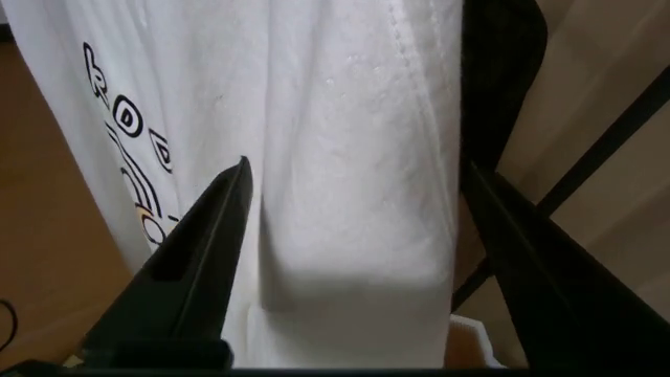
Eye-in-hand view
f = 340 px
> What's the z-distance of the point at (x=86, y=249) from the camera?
116.6 cm.
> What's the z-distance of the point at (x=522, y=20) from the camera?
45.6 cm.
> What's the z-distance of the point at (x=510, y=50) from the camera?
47.9 cm.
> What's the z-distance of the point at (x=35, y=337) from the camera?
96.0 cm.
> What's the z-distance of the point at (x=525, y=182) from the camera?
85.5 cm.
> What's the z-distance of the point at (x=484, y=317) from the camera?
113.9 cm.
